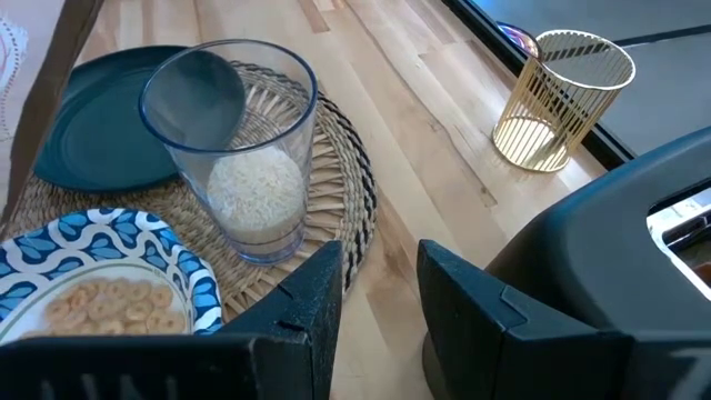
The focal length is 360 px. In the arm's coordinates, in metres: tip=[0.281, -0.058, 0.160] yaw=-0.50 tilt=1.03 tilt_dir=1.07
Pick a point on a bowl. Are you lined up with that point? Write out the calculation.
Bowl: pixel (106, 302)
Where the gripper would land if lowered straight down: (370, 380)
Gap right in the image: about -0.189 m
Gap up in the image: about 0.046 m
Image right, in the arm's axes = (cos(yaw), sin(yaw)) = (cos(-0.50), sin(-0.50)) = (0.878, -0.479)
Image up, in the arm's axes = (-sin(yaw), cos(yaw)) = (0.479, 0.878)
Move = gap right * image right + gap up * image up = -0.189 * (0.878, -0.479) + 0.046 * (0.479, 0.878) = (-0.144, 0.131) m
Target = tip + move = (0.281, -0.058) + (-0.144, 0.131) = (0.137, 0.073) m
Length of the move = sqrt((-0.144)^2 + 0.131^2) = 0.195 m
Lined up (within 0.02 m)? 0.195 >= 0.02, so no
